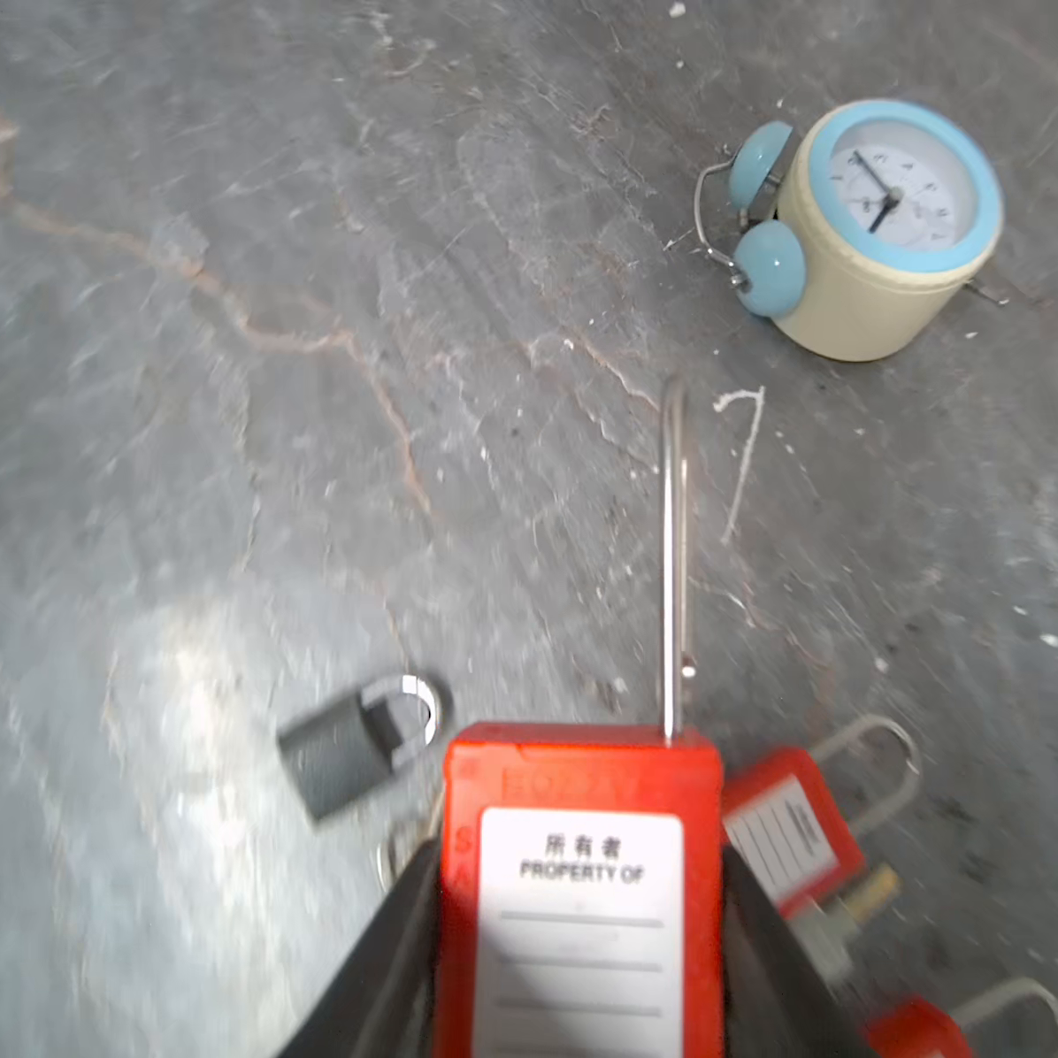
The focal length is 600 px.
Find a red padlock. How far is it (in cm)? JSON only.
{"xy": [580, 909], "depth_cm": 7.8}
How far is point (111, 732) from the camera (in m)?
0.199
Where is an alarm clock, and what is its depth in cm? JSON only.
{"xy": [868, 231], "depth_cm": 23.0}
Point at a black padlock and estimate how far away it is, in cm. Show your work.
Position in the image: (346, 748)
Opposite edges: (343, 693), (395, 781)
Span in the image = √((395 − 343)² + (781 − 693)²) = 102 px
True span ≈ 3.2 cm
Distance from the camera = focal length × true span / span in the image = 600 × 3.2 / 102 = 18.8 cm
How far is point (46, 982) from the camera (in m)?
0.181
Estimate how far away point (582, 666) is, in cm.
22.3
